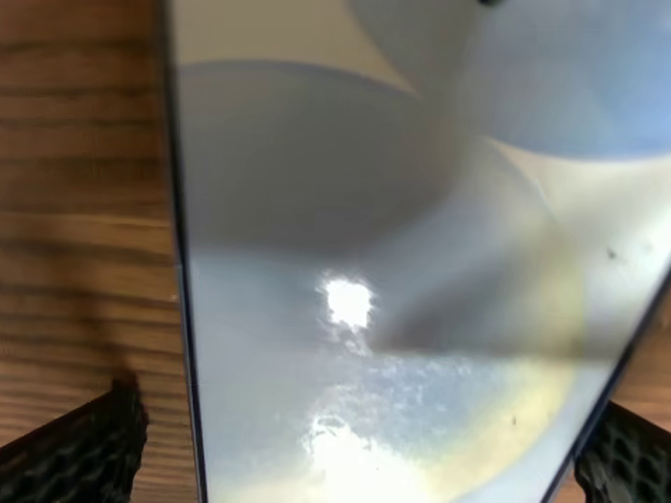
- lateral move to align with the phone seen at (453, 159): Right: 1.4 cm.
